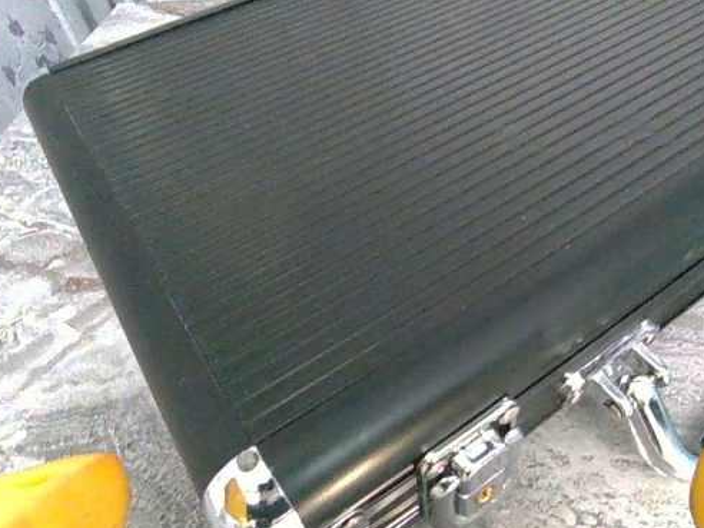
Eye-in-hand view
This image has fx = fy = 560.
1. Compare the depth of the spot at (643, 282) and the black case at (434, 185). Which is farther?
the black case at (434, 185)
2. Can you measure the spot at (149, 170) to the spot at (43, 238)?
11.9 centimeters
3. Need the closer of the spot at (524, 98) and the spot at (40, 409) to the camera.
the spot at (524, 98)
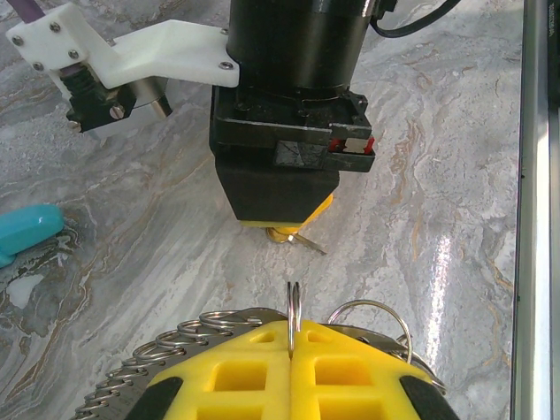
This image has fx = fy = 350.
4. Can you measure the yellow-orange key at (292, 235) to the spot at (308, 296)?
4.0 centimeters
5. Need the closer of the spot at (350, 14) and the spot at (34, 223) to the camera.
the spot at (350, 14)
